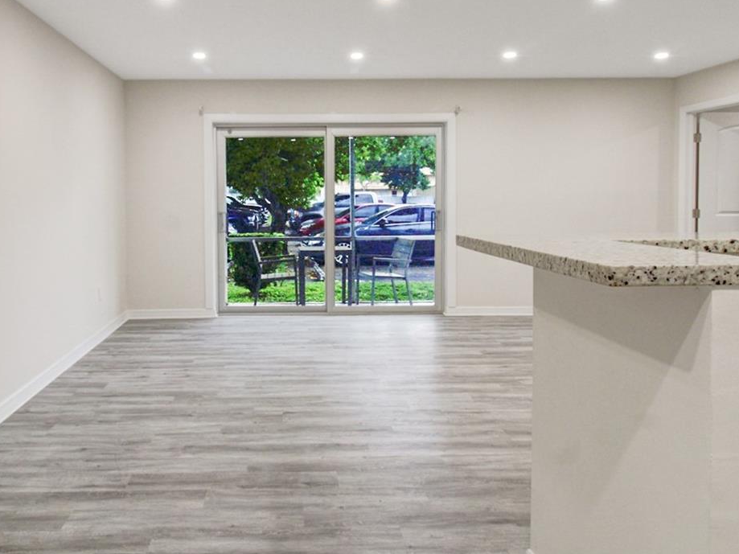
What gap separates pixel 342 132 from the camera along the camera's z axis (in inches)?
237

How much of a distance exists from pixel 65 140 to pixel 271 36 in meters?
1.66

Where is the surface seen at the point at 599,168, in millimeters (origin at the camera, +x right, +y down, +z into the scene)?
(2266, -1114, 6397)

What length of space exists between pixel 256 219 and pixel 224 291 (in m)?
0.82

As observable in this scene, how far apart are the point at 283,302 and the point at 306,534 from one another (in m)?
4.18

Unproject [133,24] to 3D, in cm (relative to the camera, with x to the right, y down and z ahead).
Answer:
(-155, -166, 371)

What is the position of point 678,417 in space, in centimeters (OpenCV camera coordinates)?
(58, 27, 129)

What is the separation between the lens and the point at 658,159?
21.2 feet

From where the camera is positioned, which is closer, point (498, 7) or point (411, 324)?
point (498, 7)

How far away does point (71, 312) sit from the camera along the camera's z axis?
4294 mm

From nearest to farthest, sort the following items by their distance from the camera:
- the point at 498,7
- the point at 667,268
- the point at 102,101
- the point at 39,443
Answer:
the point at 667,268, the point at 39,443, the point at 498,7, the point at 102,101

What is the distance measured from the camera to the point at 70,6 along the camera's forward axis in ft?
10.9

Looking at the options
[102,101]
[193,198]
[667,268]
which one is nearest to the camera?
[667,268]

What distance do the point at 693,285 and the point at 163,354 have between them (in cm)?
408

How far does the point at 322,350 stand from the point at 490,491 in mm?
2388

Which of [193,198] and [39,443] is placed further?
[193,198]

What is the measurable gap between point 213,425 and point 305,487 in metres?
0.85

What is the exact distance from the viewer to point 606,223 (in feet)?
21.4

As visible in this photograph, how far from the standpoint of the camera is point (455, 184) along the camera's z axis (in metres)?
6.16

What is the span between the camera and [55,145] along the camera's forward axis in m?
3.87

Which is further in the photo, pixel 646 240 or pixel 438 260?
pixel 438 260

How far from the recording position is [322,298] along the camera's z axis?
629cm

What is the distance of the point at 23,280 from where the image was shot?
343 cm
